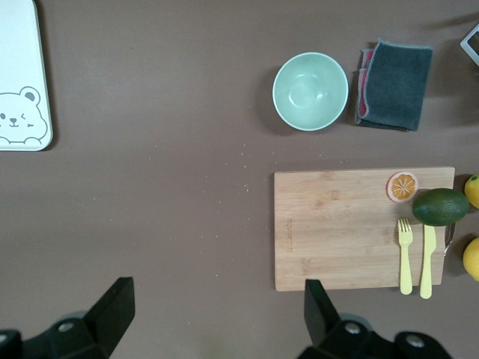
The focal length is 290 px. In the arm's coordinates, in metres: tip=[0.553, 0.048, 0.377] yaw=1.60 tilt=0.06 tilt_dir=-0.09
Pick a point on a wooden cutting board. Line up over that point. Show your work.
Wooden cutting board: at (337, 217)
Spot straight below the gripper: (235, 177)
Error right in the image ≈ 0.188 m
Error up in the image ≈ -0.076 m
Image right, in the arm's axes = (cos(yaw), sin(yaw)) = (cos(1.60), sin(1.60)) = (-0.029, 1.000)
Image up, in the arm's axes = (-sin(yaw), cos(yaw)) = (-1.000, -0.029)
Move = error right × image right + error up × image up = 0.188 × (-0.029, 1.000) + (-0.076) × (-1.000, -0.029) = (0.071, 0.190) m
Target = tip + move = (0.553, 0.048) + (0.071, 0.190) = (0.624, 0.238) m
Distance to move = √(0.071² + 0.190²) = 0.203 m
Lined up before moving (within 0.02 m)? 0.203 ≥ 0.02, so no
